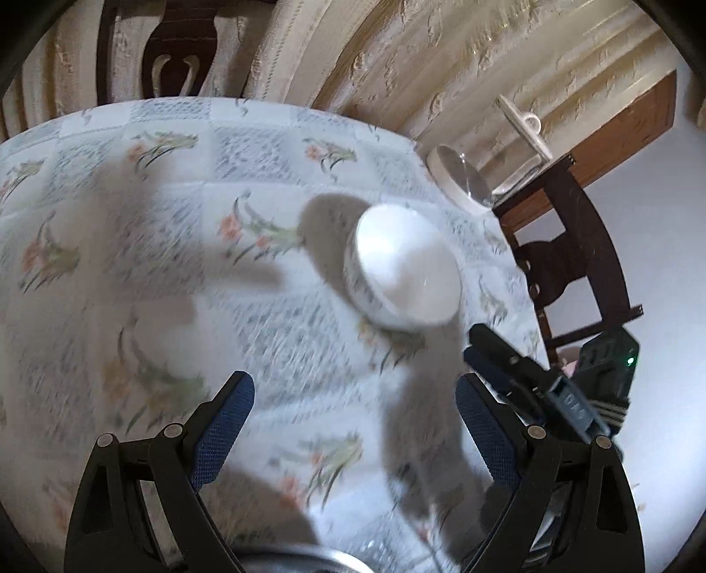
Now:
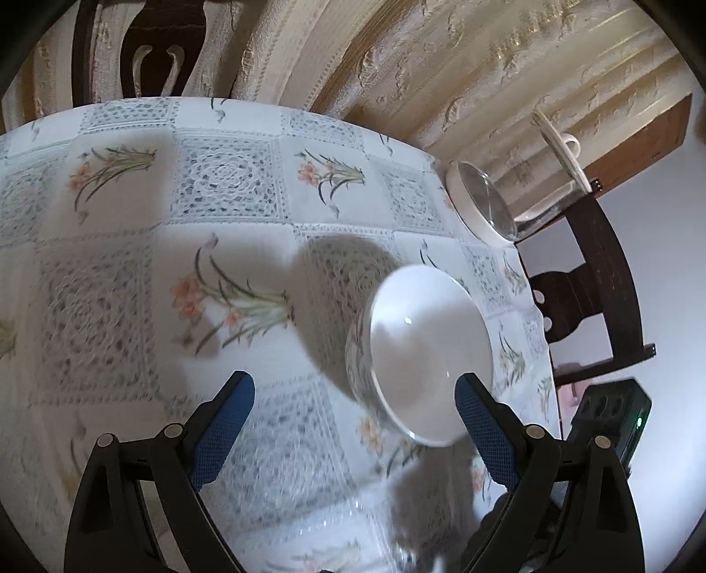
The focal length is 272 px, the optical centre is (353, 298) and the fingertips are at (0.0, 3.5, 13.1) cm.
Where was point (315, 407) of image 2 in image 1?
[321, 307]
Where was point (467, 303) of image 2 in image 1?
[435, 236]
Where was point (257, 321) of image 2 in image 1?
[279, 245]
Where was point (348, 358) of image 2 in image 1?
[345, 272]
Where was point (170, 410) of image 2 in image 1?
[211, 303]
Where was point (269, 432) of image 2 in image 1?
[285, 323]
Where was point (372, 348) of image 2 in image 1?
[361, 259]
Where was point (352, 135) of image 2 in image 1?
[346, 125]
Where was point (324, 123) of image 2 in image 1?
[323, 117]
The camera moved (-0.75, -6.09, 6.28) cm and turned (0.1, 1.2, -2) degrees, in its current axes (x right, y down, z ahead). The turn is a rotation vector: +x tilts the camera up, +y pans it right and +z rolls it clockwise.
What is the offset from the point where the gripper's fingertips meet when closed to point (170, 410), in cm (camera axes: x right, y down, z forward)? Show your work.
Match in image 1: (211, 303)
Lens distortion: too large to triangulate
Depth ≈ 11.3 cm
Right of the camera ≈ -9.8 cm
Down from the camera ≈ 6.0 cm
Offset = (right, down, depth) - fingertips = (-9.8, 6.0, 11.3) - (0.0, 3.5, 13.1) = (-9.8, 2.5, -1.8) cm
Would closing now pinch that exact spot? no
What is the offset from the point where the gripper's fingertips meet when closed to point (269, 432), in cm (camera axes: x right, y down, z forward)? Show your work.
Match in image 1: (285, 323)
Lens distortion: too large to triangulate
Depth ≈ 13.8 cm
Right of the camera ≈ -4.9 cm
Down from the camera ≈ 7.7 cm
Offset = (right, down, depth) - fingertips = (-4.9, 7.7, 13.8) - (0.0, 3.5, 13.1) = (-4.9, 4.2, 0.7) cm
Would closing now pinch that exact spot? no
